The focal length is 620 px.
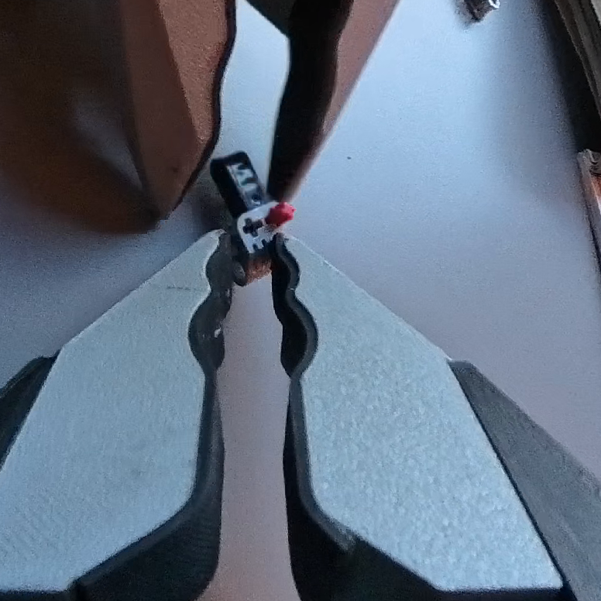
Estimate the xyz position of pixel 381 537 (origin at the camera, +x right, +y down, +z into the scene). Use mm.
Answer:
(9, 26, 70)

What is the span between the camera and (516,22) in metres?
0.279

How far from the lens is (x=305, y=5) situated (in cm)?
14.2

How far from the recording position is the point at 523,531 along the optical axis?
7.2 cm

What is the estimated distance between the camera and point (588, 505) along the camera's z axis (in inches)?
3.00

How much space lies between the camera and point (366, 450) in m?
0.081

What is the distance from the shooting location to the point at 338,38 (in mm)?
137

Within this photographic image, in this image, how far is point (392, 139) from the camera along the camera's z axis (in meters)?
0.210

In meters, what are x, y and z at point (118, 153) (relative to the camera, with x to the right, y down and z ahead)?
(-0.044, -0.035, 0.146)

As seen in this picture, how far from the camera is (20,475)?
2.90 inches

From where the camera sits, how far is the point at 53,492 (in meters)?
0.072
